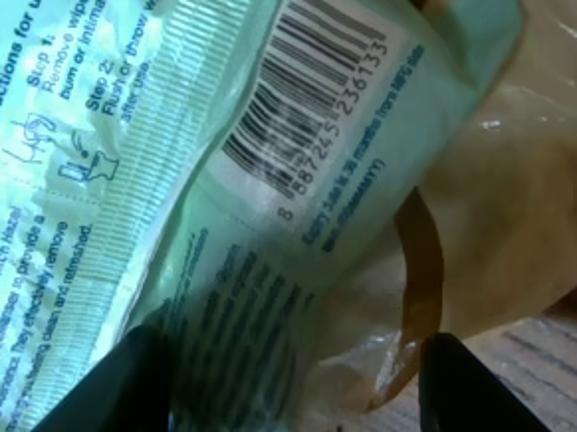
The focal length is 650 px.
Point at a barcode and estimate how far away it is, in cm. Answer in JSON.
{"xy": [326, 58], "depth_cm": 7.5}
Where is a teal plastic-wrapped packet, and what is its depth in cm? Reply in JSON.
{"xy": [189, 98], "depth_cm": 7.6}
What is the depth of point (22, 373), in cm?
8.3
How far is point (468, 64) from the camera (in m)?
0.084
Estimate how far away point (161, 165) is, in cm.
7.7
